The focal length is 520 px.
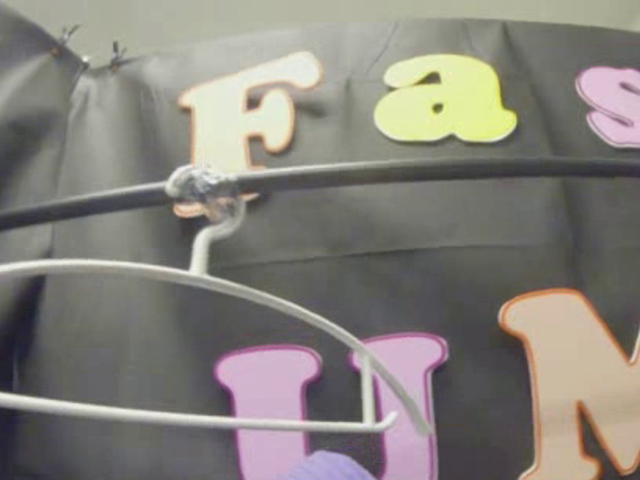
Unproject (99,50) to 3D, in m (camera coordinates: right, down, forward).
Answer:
(-0.536, -0.531, 1.046)

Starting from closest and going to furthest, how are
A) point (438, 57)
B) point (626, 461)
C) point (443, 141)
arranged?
1. point (626, 461)
2. point (443, 141)
3. point (438, 57)

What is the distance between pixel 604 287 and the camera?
0.60m

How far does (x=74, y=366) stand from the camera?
0.63 meters

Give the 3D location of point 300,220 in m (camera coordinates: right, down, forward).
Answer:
(-0.029, -0.033, 0.728)

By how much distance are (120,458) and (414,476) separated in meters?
0.39

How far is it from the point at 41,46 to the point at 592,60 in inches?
43.62

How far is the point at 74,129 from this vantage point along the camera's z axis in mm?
898

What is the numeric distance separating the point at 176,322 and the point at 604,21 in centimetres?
255.7

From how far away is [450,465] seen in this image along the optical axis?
53.6 cm

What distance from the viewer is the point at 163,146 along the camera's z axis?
0.84m

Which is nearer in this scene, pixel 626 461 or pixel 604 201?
pixel 626 461

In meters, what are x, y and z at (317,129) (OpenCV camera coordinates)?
(-0.008, -0.209, 0.816)

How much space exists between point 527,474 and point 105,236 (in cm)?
69.7

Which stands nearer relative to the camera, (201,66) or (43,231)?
(43,231)

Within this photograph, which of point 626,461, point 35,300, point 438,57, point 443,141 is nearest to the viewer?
point 626,461

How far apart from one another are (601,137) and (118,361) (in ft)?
2.86

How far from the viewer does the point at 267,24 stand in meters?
2.05

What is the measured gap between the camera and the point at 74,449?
582 mm

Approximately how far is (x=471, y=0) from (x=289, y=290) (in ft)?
6.45

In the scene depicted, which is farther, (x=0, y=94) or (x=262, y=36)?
(x=262, y=36)

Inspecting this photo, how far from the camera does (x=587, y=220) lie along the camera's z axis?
66.1cm

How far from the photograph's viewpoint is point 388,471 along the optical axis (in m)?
0.54
